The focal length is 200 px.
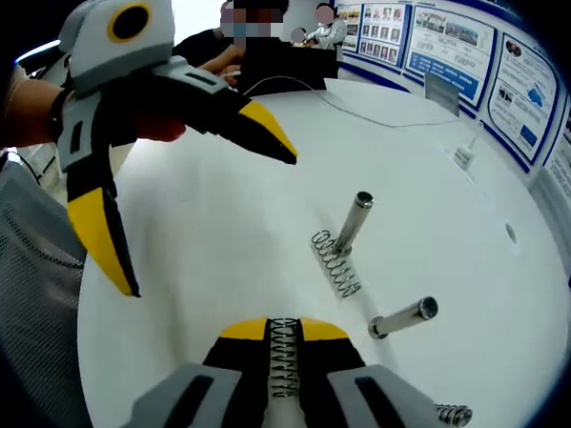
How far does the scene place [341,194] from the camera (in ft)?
0.641

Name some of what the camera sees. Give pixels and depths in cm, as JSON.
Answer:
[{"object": "pins", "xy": [355, 221], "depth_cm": 12.1}, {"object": "spring", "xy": [283, 355], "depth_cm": 10.3}]

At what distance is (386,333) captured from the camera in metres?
0.100

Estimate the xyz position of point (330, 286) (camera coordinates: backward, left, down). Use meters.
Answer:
(-0.135, -0.032, 0.052)

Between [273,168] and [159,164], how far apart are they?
15.7cm

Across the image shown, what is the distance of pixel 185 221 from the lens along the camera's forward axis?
6.60 inches

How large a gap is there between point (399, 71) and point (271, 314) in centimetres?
310.6

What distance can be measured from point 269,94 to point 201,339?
47.2cm

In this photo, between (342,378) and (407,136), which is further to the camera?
(407,136)

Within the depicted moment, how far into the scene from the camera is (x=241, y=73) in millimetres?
354

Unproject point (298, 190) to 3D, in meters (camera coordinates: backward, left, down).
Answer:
(-0.197, -0.013, -0.024)

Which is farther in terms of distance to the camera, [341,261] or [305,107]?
[305,107]

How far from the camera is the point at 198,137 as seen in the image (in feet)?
0.881

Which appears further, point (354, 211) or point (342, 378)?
point (354, 211)

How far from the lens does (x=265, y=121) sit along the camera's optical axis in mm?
112

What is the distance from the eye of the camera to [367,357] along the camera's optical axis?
10.0 cm

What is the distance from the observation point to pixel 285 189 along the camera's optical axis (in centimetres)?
19.7

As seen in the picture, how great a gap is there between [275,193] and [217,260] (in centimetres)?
8.4
